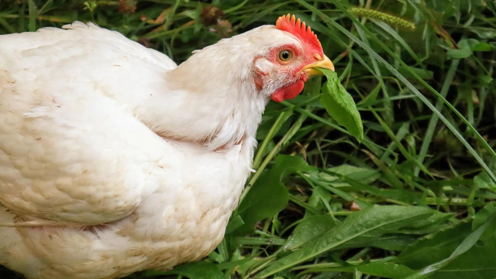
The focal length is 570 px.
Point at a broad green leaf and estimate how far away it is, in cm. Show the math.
Pixel: (354, 233)
Edges: (259, 275), (431, 209)
Apparent size = sqrt((431 - 259)^2 + (275 - 209)^2) = 184 px
Physical size: about 16.5 cm
Distance = focal length * physical size / apparent size = 570 * 16.5 / 184 = 51.1 cm
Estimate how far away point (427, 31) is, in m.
0.600
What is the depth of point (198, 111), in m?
0.423
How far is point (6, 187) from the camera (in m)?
0.401
